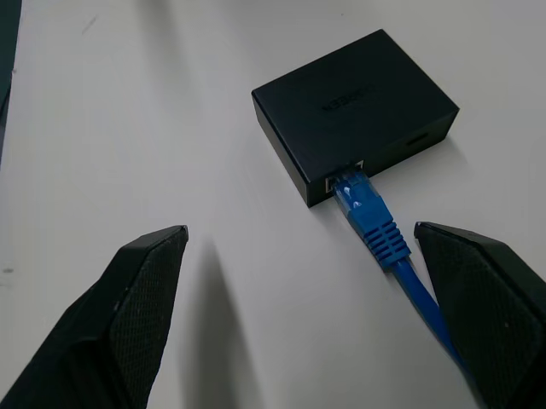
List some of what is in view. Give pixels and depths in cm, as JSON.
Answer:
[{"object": "plug", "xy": [363, 205], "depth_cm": 10.5}]

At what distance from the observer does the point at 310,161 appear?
107 mm

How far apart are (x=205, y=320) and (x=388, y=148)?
8.1 cm

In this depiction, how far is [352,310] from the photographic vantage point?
10.3 centimetres

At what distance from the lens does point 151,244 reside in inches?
3.04

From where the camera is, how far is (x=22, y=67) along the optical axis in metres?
0.18

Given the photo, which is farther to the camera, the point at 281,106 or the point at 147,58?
the point at 147,58

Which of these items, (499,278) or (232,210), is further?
(232,210)

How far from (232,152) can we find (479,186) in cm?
8.9

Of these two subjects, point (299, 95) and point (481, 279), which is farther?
point (299, 95)

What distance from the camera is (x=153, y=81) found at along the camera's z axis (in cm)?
16.1

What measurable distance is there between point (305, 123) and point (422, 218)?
0.05m

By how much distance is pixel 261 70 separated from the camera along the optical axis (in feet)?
0.50

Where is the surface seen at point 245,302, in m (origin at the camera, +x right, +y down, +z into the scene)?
(-0.008, 0.032, 0.110)

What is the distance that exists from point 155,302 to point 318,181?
0.193ft

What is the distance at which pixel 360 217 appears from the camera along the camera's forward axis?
0.344ft

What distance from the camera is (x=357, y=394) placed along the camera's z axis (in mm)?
95

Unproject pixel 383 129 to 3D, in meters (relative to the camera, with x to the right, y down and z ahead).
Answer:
(0.037, -0.024, 0.107)
